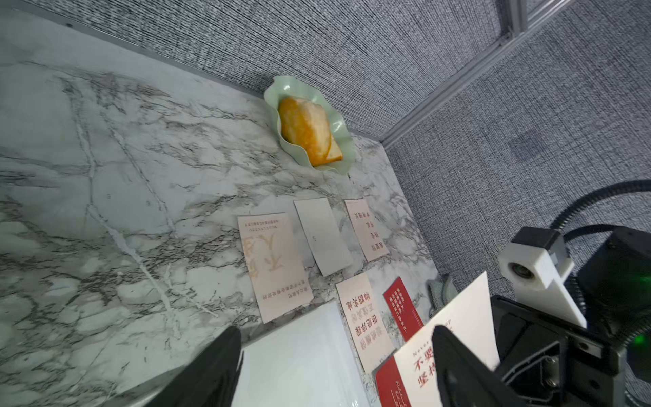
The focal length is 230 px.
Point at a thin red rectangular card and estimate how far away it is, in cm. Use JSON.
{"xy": [401, 306], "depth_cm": 50.9}
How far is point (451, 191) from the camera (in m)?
0.733
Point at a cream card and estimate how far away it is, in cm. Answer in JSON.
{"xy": [274, 263], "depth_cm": 34.2}
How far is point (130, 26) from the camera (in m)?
0.340
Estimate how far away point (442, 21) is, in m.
0.523
